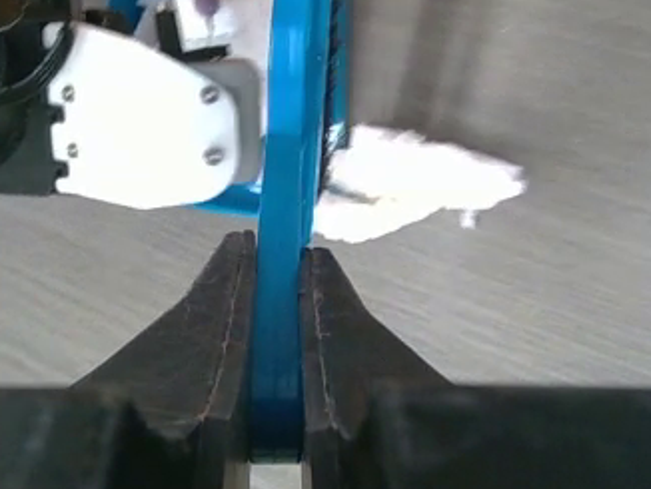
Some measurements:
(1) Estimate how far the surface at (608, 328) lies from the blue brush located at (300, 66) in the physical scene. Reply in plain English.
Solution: The distance separating the blue brush located at (300, 66) and the surface at (608, 328) is roughly 230 millimeters.
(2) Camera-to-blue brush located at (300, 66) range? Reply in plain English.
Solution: The blue brush located at (300, 66) lies at roughly 139 millimeters from the camera.
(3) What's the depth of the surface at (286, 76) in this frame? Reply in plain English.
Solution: From the viewpoint of this photo, the surface at (286, 76) is 139 millimeters away.
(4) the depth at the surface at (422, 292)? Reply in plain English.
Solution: The surface at (422, 292) sits 348 millimeters from the camera.
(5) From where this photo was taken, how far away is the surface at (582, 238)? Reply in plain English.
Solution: Looking through the camera, the surface at (582, 238) is about 322 millimeters away.
